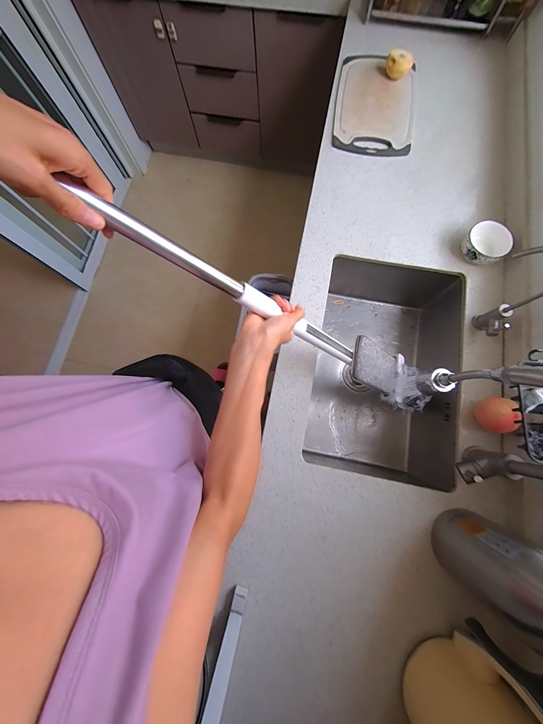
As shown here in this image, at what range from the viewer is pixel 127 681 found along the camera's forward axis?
0.439ft

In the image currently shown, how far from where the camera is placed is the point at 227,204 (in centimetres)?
168.9

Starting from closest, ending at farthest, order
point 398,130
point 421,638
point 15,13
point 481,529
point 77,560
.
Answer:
point 77,560, point 481,529, point 421,638, point 398,130, point 15,13

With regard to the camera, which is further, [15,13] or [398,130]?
[15,13]

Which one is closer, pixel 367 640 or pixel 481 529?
pixel 481 529

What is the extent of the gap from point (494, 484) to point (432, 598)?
0.258 metres

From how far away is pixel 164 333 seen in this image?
5.351 ft

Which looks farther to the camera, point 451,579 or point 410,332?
point 410,332

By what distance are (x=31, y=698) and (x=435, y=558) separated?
2.128 feet

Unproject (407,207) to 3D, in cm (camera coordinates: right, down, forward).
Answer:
(37.8, -42.9, 70.5)

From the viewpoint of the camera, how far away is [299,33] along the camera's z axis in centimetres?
104.1

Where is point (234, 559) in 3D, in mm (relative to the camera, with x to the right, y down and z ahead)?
(-78, 419, 539)

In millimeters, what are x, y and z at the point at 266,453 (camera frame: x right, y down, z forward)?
(-12, 208, 576)

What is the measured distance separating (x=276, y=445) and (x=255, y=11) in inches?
64.66

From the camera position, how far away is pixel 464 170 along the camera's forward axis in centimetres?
73.4

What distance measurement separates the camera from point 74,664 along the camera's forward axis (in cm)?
12.9

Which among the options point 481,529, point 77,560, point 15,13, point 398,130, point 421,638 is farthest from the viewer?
point 15,13

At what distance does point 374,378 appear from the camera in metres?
0.564

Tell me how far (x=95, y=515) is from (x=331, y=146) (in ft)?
3.242

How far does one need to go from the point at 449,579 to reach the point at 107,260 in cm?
188.9

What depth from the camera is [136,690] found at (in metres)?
0.131

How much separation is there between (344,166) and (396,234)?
264 millimetres

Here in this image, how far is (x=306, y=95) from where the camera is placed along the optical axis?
1.238 m
